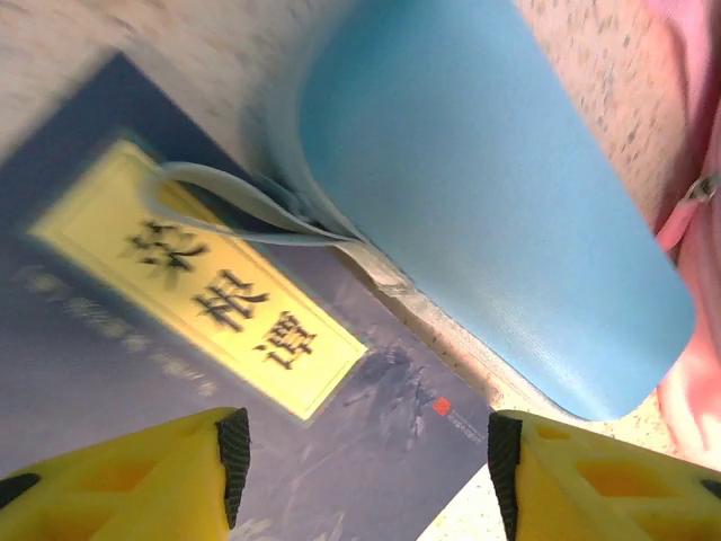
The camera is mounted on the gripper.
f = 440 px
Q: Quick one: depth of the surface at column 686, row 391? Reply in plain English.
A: The range from the camera to the surface at column 686, row 391 is 23.6cm.
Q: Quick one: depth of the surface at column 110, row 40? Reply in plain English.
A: The range from the camera to the surface at column 110, row 40 is 10.7cm.
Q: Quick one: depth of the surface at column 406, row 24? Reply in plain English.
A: The range from the camera to the surface at column 406, row 24 is 9.6cm.
